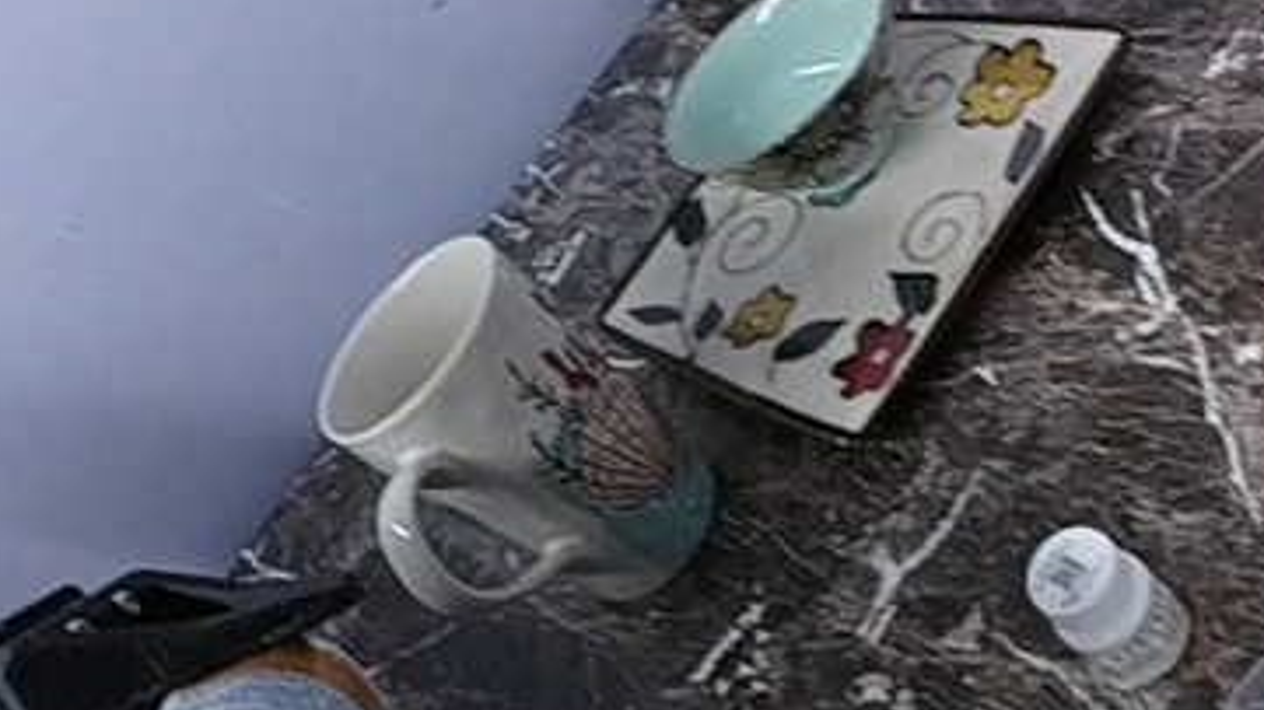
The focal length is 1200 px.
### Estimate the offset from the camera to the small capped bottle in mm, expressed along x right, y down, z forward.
(121, 74, 276)

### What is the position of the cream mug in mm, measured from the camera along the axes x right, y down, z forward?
(-42, 41, 403)

